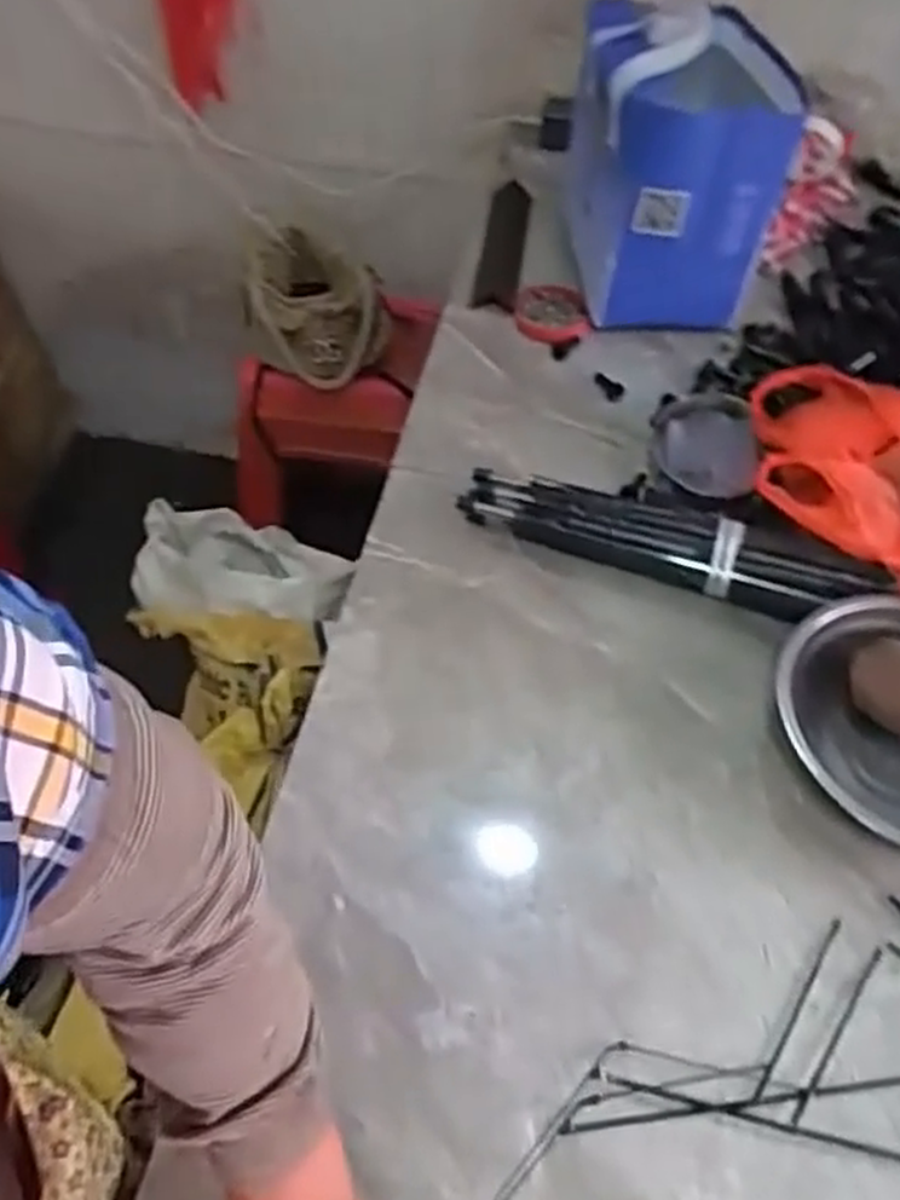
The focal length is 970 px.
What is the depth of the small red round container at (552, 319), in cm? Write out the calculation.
Edges: (513, 316), (588, 316)
True span ≈ 8.2 cm
Span in the image = 588 − 513 = 75 px
Depth = focal length × true span ÷ span in the image = 970 × 8.2 ÷ 75 = 106.1 cm
